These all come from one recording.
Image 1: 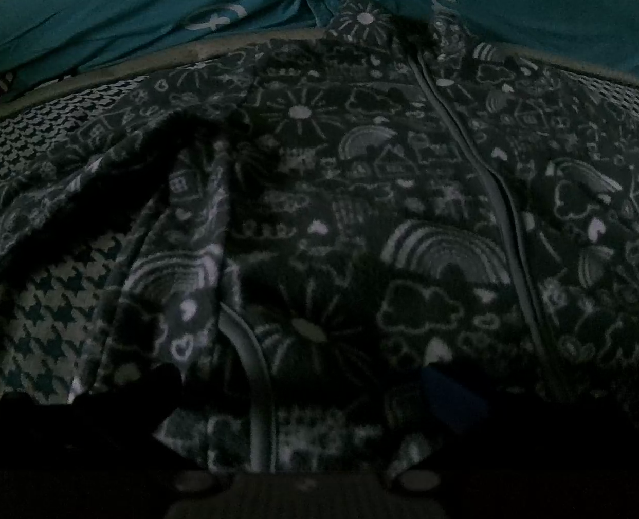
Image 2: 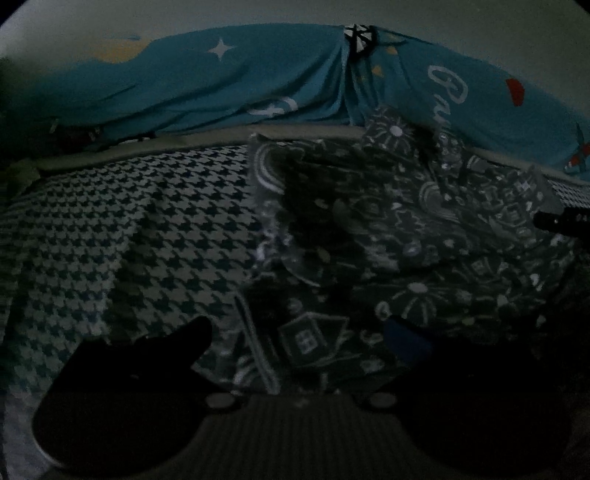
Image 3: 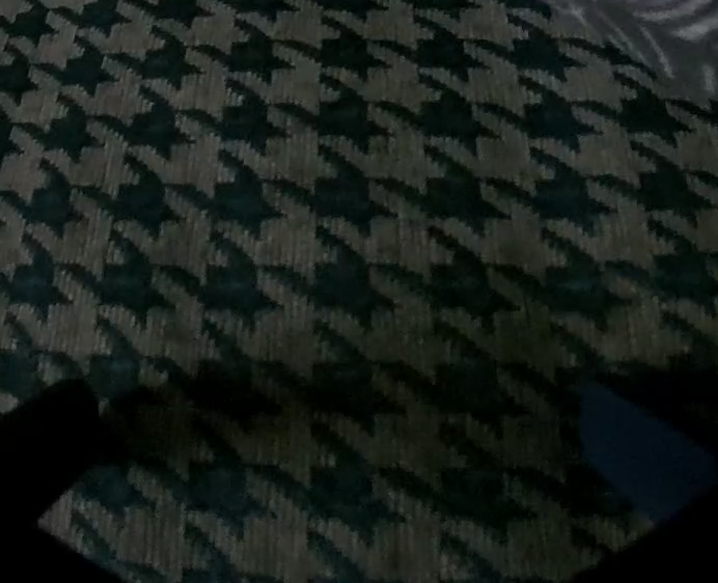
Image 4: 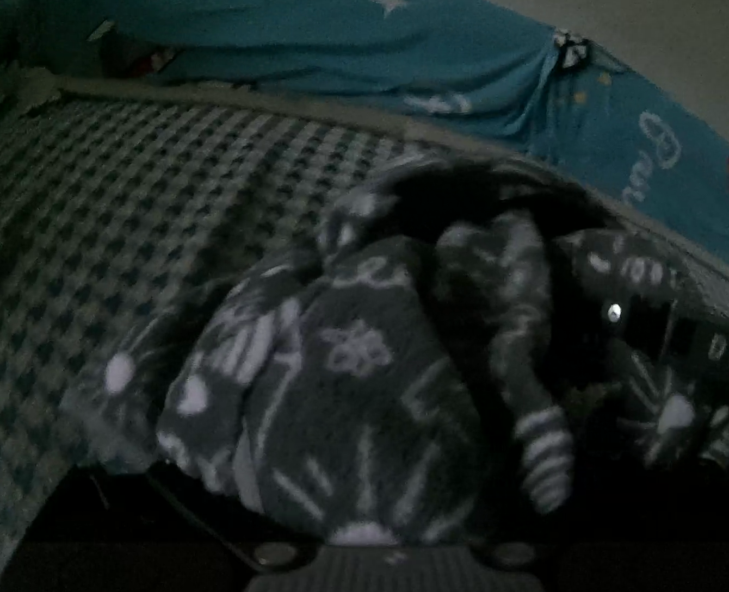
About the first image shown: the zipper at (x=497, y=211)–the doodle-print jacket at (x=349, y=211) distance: 86 mm
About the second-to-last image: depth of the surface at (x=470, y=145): 177 mm
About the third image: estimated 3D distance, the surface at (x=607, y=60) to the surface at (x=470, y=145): 45 mm
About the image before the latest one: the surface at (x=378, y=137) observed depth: 180 mm
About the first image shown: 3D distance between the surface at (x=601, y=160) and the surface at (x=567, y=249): 140 mm
